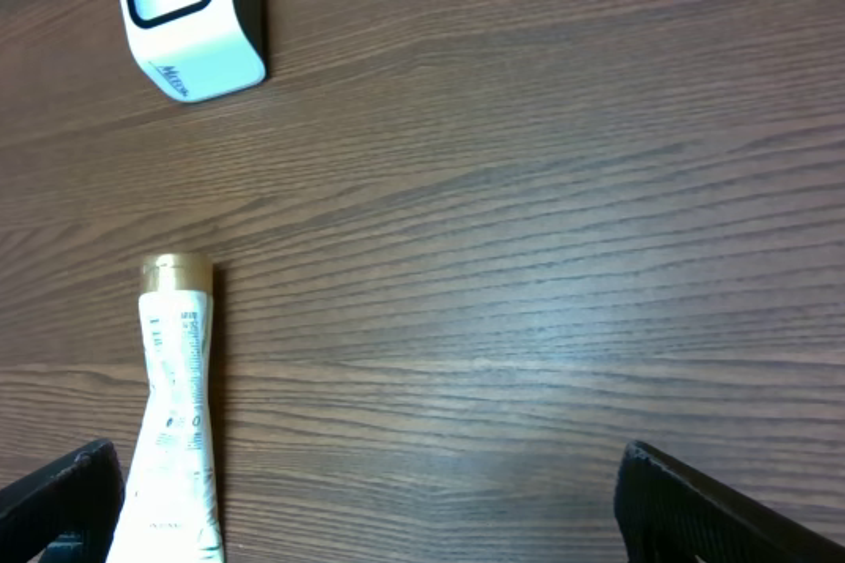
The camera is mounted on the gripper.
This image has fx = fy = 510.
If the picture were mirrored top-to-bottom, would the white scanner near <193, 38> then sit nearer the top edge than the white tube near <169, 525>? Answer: No
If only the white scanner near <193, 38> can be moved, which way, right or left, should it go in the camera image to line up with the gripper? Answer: Right
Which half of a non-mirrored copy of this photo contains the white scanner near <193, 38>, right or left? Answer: Left
